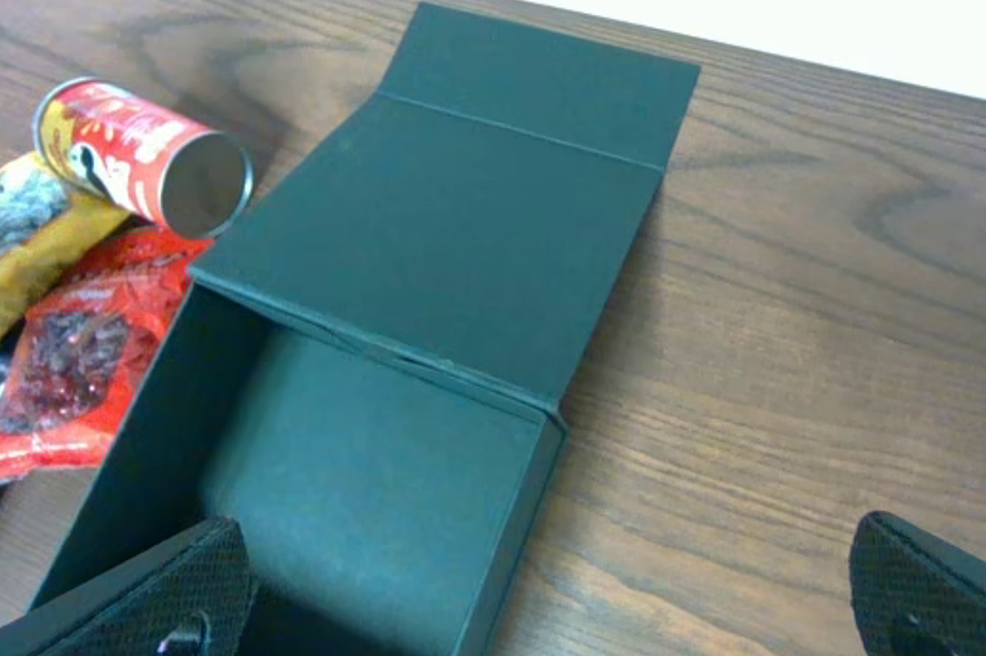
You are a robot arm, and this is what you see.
### Is the red snack bag at (100, 320) more or less of a hazard to an arm working on the right side of the view than to one on the left?
less

### Is the yellow packet at (20, 230) closest to the left or right edge of the photo?
left

